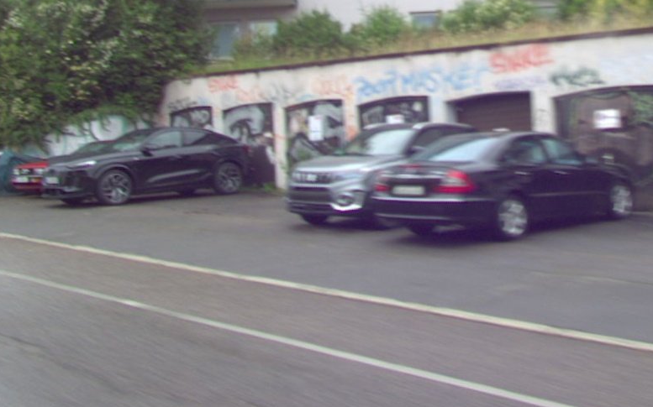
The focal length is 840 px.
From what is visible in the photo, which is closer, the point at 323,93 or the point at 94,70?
the point at 323,93

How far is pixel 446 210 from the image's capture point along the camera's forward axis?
411 inches

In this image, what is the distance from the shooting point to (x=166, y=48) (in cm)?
2381

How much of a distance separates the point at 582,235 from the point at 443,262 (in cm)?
293

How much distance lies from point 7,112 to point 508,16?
13618 millimetres

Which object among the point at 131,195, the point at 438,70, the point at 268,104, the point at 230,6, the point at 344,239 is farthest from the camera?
the point at 230,6

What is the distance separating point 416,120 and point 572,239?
646 cm

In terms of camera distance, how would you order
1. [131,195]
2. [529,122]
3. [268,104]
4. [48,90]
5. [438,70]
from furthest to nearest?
[48,90]
[268,104]
[131,195]
[438,70]
[529,122]

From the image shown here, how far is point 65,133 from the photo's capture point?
23239mm

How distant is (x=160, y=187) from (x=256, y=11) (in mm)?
11962

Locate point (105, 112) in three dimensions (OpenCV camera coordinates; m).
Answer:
(-5.98, -2.48, 23.82)

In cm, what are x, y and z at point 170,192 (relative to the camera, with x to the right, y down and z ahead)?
(-338, -26, 1905)

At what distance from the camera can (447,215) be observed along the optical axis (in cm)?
1045

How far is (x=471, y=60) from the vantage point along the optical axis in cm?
1610

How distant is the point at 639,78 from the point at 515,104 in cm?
287

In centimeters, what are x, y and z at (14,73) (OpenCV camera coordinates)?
(-826, -344, 2341)

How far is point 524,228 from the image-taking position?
11.0 meters

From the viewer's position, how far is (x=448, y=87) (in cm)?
1658

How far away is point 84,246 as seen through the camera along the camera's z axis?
43.7 ft

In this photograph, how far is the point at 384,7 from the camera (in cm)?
2911

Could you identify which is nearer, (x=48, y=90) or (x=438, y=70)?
(x=438, y=70)

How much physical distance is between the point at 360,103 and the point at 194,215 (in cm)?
431

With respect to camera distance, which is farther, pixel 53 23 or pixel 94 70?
pixel 53 23
